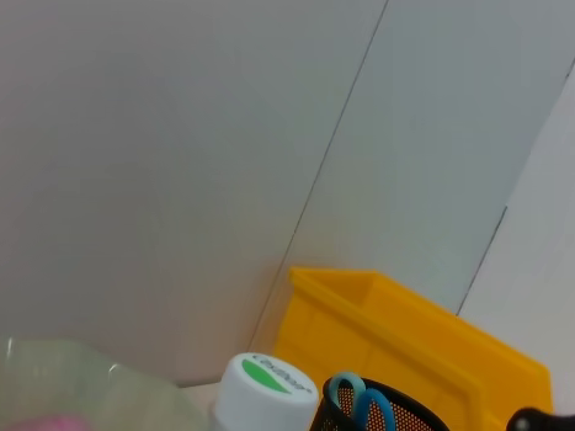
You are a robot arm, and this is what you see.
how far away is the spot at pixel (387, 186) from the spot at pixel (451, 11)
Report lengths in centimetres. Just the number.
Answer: 17.1
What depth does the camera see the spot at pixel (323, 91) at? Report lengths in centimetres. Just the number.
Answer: 60.1
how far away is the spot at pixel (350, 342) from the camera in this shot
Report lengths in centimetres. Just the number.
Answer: 58.4
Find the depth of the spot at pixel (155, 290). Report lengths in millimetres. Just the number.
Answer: 552
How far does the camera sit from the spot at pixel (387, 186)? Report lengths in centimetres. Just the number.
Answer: 73.0
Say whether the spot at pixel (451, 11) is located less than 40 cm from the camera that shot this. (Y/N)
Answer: N
